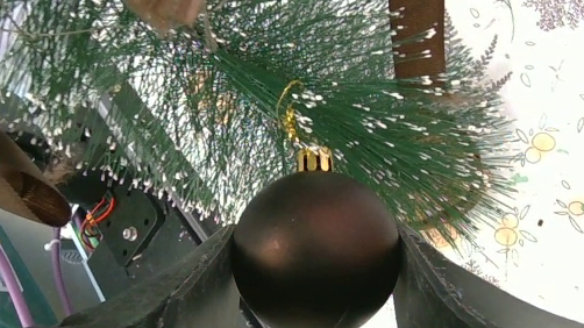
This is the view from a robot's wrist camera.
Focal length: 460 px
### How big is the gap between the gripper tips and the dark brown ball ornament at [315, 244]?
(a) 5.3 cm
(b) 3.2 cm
(b) 3.2 cm

